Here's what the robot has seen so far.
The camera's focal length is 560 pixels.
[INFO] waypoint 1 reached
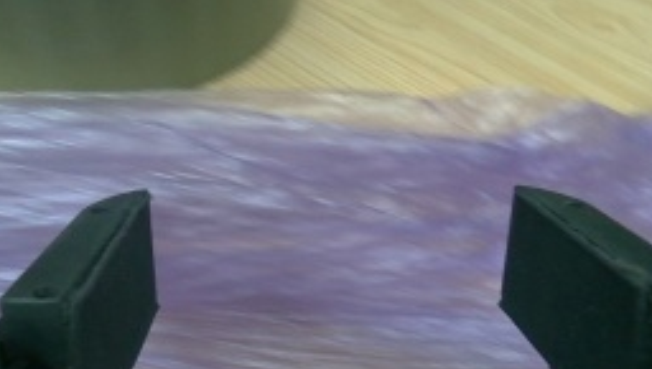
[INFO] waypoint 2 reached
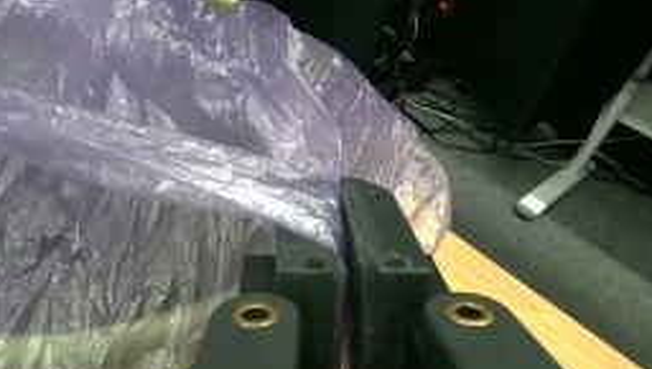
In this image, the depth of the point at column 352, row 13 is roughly 162.5 centimeters.
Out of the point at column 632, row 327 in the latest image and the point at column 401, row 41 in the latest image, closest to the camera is the point at column 632, row 327 in the latest image.
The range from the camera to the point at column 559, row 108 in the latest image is 192.9 centimeters.
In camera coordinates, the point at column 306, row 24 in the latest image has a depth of 169.6 centimeters.
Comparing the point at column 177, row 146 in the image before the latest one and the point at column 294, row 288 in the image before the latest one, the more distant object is the point at column 177, row 146 in the image before the latest one.
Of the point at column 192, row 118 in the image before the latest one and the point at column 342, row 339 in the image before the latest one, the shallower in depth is the point at column 342, row 339 in the image before the latest one.
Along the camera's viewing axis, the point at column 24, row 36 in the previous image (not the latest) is 16.4 centimeters out.
